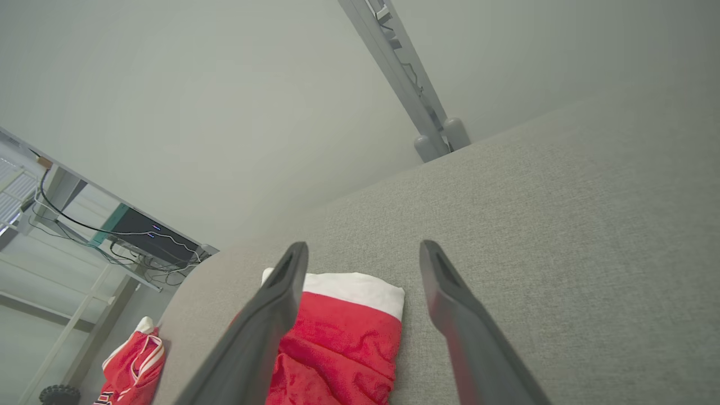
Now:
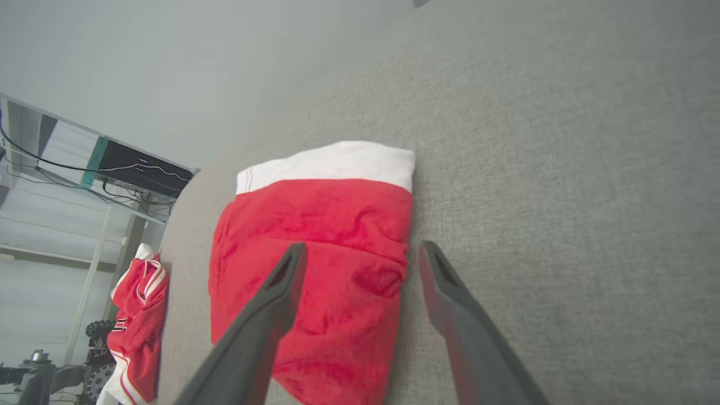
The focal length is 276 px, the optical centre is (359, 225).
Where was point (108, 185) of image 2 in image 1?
[115, 246]
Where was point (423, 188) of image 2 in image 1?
[407, 318]
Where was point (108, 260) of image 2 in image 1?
[89, 318]
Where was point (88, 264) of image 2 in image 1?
[66, 320]
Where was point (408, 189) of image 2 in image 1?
[400, 319]
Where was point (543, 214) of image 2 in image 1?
hidden
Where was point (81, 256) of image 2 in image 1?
[62, 310]
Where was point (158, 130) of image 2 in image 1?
[183, 209]
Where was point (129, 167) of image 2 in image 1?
[143, 234]
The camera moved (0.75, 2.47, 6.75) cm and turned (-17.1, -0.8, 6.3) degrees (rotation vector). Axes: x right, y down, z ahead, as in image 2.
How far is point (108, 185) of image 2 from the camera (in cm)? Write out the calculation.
Same point in image 1: (115, 246)
Lens distortion: too large to triangulate
Depth ≈ 141.2 cm
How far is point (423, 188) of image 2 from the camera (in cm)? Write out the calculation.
Same point in image 1: (407, 318)
Lens distortion: small
Without the rotation = (407, 318) rotated by (17.1, 0.8, -6.3) degrees = (414, 227)
Parallax in y = 227 - 188 = 39 px
Pixels from centre = 227 - 225 = 2 px
Depth = (focal length × move down - pixels from centre × move ahead) / parallax = (276 × 2.47 - 2 × 6.75) / 39 = (681.72 - 13.5) / 39 = 668.22 / 39 = 17.1 cm
